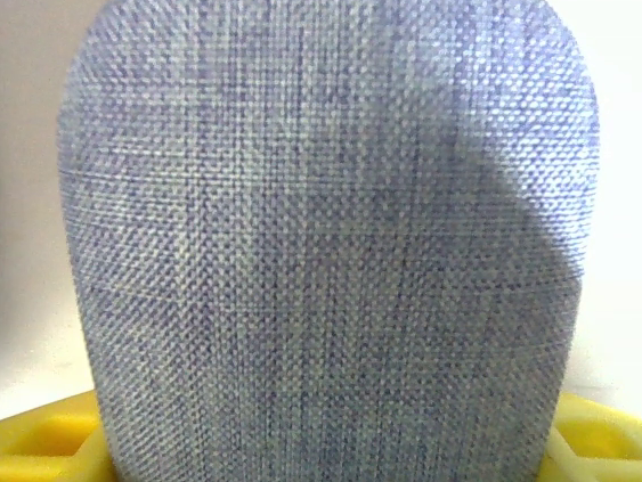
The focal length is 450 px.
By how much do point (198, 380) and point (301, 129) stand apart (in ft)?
0.103

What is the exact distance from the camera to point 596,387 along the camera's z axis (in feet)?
0.400

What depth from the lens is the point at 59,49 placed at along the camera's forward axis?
4.55 inches

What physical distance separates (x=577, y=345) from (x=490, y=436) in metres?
0.080

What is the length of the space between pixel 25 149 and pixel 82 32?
38 millimetres

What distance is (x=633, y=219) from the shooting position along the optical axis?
10.8cm

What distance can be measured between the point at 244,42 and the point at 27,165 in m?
0.111

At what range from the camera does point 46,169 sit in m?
0.127

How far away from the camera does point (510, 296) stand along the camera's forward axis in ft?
0.171

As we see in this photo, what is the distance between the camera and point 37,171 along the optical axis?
0.127 m

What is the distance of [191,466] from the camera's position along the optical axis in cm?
5.5

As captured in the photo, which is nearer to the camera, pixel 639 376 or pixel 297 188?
pixel 297 188

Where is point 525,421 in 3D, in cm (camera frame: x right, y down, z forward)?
(2.6, 2.3, 5.7)

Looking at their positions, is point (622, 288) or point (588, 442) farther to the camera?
point (622, 288)

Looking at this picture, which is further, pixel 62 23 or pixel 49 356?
pixel 49 356

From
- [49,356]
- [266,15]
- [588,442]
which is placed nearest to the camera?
[266,15]

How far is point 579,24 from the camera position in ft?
0.320

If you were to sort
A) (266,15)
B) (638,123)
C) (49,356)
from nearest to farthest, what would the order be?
(266,15), (638,123), (49,356)

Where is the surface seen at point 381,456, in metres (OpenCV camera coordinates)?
(0.007, 0.027, 0.055)

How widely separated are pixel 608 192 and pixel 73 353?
0.534 feet

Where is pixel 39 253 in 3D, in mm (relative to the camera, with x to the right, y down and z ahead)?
(-87, 4, 136)

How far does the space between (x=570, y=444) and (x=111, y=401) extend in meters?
0.070

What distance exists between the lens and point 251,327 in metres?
0.052
